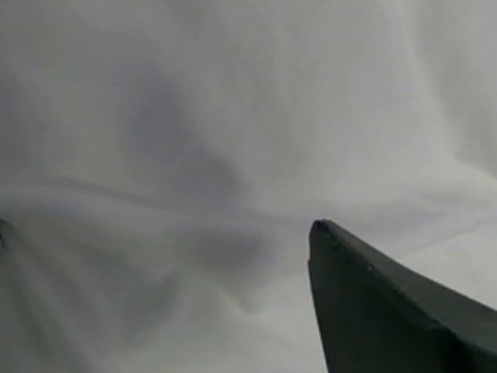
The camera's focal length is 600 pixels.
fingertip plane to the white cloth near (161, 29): 0.044 m
